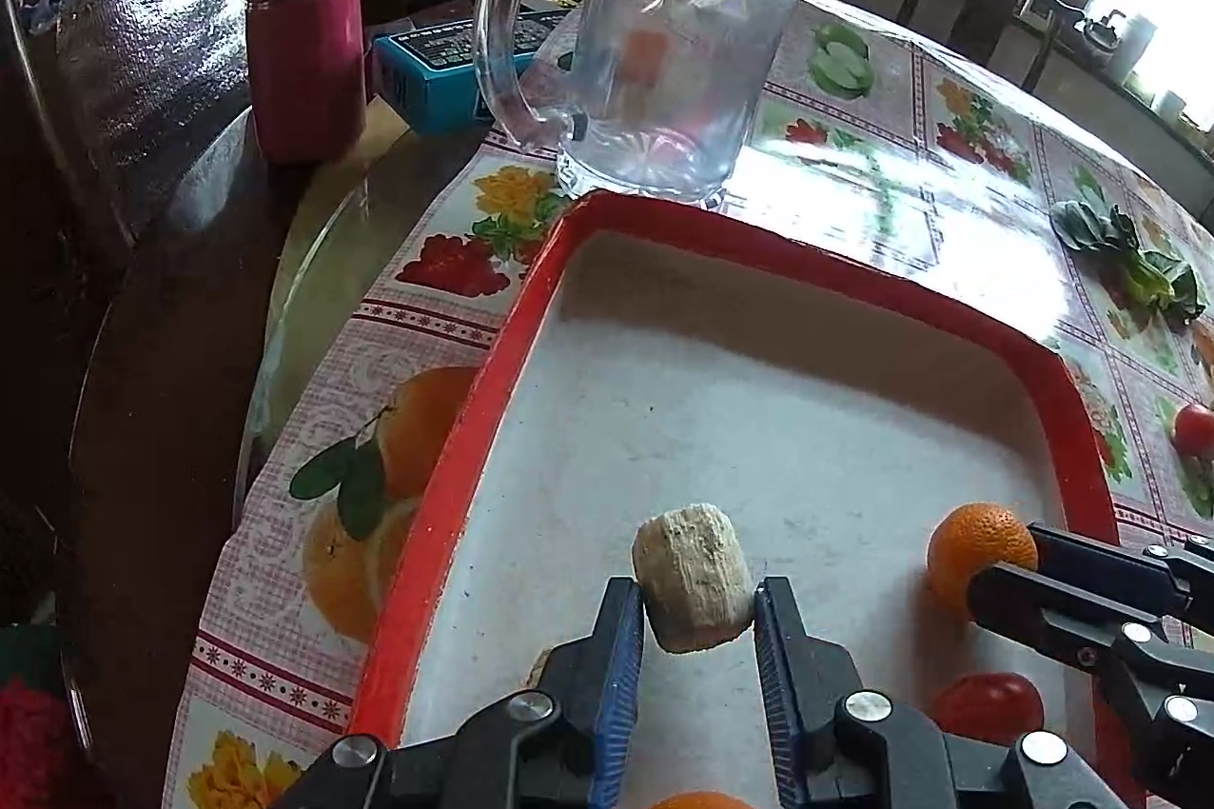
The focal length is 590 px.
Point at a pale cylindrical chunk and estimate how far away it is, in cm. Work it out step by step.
Pixel: (690, 564)
Endpoints: (672, 511), (715, 644)
Span in pixels = √((715 - 672)² + (644 - 511)²) = 140 px
Actual span ≈ 3.0 cm
Depth = focal length × actual span / span in pixels = 590 × 3.0 / 140 = 12.6 cm
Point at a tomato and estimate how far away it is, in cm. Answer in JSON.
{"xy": [997, 706], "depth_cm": 12.6}
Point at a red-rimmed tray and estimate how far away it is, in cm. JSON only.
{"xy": [679, 353], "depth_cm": 19.2}
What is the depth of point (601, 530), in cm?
15.4
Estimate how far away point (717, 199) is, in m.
0.259
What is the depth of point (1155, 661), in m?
0.090
